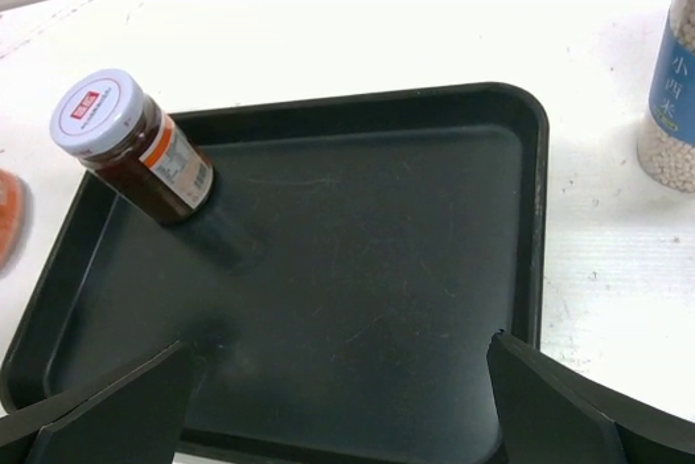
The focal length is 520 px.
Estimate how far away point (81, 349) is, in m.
0.362
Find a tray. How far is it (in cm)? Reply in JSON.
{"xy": [352, 265], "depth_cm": 32.1}
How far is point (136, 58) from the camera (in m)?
0.491
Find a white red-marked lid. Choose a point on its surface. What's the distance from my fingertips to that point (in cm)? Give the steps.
Where the fingertips would meet: pixel (338, 349), depth: about 14.9 cm
White red-marked lid: pixel (99, 111), depth: about 30.8 cm
Ahead = object depth - fingertip depth = 30.8 - 14.9 = 15.9 cm
Right of the fingertips: about -14.8 cm
Down from the fingertips: about -12.1 cm
Total distance = sqrt(ahead^2 + right^2 + down^2) = sqrt(15.9^2 + (-14.8)^2 + (-12.1)^2) = 24.9 cm
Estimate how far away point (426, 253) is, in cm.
30.8
